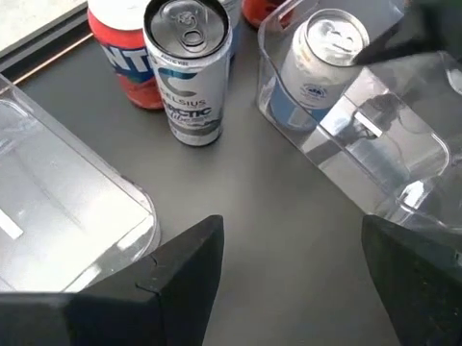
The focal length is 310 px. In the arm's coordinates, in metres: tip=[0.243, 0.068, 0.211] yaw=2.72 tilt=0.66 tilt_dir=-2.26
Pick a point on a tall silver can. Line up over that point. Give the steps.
Tall silver can: pixel (186, 66)
Where the gripper would land: (235, 254)
Offset right in the picture ≈ -0.050 m
Offset up in the picture ≈ 0.111 m
Picture right, in the arm's axes = (cos(yaw), sin(yaw)) = (cos(2.72), sin(2.72)) = (-0.912, 0.409)
Picture up, in the arm's axes = (-sin(yaw), cos(yaw)) = (-0.409, -0.912)
Move = offset right · picture right + offset up · picture up = -0.050 · (-0.912, 0.409) + 0.111 · (-0.409, -0.912) = (0.000, -0.122) m
New position = tip + move = (0.243, 0.068) + (0.000, -0.122) = (0.243, -0.054) m
Distance to move = √(0.000² + (-0.122)²) = 0.122 m
Already lined up (within 0.02 m)? 0.122 ≥ 0.02, so no
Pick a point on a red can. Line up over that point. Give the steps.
Red can: pixel (119, 53)
Where the gripper would land: (235, 254)
Offset right in the picture ≈ -0.107 m
Offset up in the picture ≈ 0.150 m
Picture right, in the arm's axes = (cos(yaw), sin(yaw)) = (cos(2.72), sin(2.72)) = (-0.912, 0.409)
Picture up, in the arm's axes = (-sin(yaw), cos(yaw)) = (-0.409, -0.912)
Move = offset right · picture right + offset up · picture up = -0.107 · (-0.912, 0.409) + 0.150 · (-0.409, -0.912) = (0.036, -0.181) m
New position = tip + move = (0.243, 0.068) + (0.036, -0.181) = (0.279, -0.113) m
Distance to move = √(0.036² + (-0.181)²) = 0.185 m
Already lined up (within 0.02 m)? 0.185 ≥ 0.02, so no
